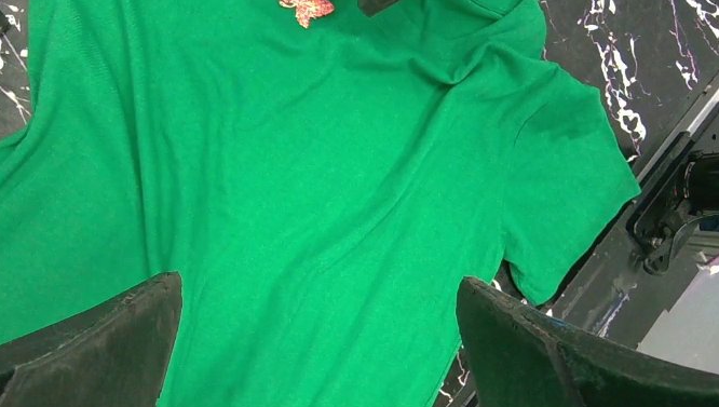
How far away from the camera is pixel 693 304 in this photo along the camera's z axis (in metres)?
0.535

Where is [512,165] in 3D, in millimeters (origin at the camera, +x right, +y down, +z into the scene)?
(131, -32, 417)

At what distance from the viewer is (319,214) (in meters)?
0.343

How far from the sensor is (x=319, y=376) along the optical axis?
346mm

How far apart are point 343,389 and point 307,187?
159mm

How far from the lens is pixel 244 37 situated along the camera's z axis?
318mm

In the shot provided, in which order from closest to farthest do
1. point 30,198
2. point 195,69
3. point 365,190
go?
point 30,198
point 195,69
point 365,190

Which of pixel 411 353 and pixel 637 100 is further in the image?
pixel 637 100

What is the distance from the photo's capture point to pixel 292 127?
1.095 ft

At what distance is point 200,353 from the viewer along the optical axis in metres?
0.309

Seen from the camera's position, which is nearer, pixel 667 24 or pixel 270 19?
pixel 270 19

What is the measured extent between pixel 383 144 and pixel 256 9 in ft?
0.434

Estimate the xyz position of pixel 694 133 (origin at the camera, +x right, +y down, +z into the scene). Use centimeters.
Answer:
(35.5, -7.4, 52.3)

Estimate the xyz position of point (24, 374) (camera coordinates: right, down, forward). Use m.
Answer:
(-0.052, 0.027, 0.067)

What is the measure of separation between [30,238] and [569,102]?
0.413m

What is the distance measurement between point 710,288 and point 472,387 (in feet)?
1.082

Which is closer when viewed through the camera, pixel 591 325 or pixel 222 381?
pixel 222 381

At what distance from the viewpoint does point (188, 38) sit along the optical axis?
302 mm

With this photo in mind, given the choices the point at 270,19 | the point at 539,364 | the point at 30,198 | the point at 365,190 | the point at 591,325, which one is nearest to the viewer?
the point at 539,364

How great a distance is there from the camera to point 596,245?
47.2cm

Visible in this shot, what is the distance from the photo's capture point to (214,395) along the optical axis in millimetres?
314

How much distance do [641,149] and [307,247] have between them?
0.366 meters

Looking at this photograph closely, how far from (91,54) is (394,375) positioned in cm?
31.4
